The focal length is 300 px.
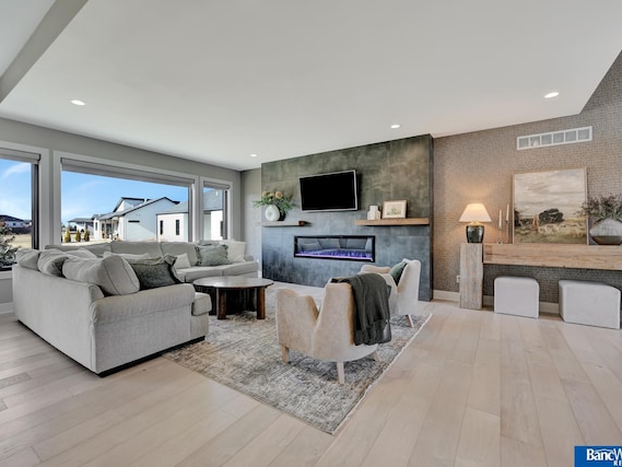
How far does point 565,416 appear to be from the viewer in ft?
5.98

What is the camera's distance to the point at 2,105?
3508 millimetres

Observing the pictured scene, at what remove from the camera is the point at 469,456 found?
58.6 inches

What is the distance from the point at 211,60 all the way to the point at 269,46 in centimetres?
58

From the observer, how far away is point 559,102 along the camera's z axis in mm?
3578

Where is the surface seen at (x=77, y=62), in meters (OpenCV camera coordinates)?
(-2.10, -1.53, 2.62)

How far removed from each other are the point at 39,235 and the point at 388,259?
5341 millimetres

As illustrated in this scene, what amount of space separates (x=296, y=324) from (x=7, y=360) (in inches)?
100.0

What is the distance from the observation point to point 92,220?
4.97m

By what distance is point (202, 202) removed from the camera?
6458 mm

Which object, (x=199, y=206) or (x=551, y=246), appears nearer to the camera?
(x=551, y=246)

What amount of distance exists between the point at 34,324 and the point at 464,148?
6021 millimetres

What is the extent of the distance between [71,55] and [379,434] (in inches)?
146

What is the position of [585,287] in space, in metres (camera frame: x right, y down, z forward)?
(3.27, 0.64, 3.61)

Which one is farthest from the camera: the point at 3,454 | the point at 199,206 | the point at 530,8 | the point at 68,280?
the point at 199,206

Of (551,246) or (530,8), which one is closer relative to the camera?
(530,8)

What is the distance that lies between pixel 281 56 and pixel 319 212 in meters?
3.52

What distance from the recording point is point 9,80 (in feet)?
10.6

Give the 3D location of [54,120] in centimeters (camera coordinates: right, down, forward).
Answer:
(-353, -155, 400)

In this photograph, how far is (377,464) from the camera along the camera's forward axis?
4.72 feet

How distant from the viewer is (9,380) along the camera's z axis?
85.8 inches

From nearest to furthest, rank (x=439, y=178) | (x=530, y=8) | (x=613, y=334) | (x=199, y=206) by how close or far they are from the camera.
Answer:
(x=530, y=8) < (x=613, y=334) < (x=439, y=178) < (x=199, y=206)

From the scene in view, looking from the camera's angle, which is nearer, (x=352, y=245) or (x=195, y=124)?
(x=195, y=124)
